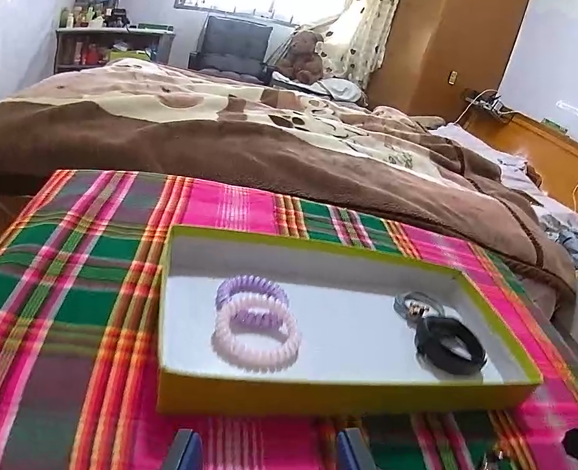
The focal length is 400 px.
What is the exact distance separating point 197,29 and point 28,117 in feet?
7.757

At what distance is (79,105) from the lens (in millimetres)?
749

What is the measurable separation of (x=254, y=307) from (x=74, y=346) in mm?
120

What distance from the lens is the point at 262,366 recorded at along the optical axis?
22.8 cm

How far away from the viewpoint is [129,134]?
0.732 m

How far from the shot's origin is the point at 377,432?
0.210 metres

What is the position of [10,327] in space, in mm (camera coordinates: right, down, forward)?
(-173, 47, 199)

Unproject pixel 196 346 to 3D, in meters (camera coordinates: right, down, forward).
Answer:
(-0.057, 0.067, 0.232)

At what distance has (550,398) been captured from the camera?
288 millimetres

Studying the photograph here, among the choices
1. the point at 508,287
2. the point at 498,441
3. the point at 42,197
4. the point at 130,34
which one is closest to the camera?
the point at 498,441

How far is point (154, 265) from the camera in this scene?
0.980ft

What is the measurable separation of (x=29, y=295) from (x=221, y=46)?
9.074ft

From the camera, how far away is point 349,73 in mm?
2835

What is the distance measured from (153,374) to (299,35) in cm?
286.7

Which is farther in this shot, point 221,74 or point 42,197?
point 221,74

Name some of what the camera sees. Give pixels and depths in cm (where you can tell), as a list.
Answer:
- black wristband (450, 347)
- plaid counter (17, 401): 15.9 cm
- tray (342, 391): 19.7 cm

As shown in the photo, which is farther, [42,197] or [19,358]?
[42,197]

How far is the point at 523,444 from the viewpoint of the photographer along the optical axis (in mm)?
229
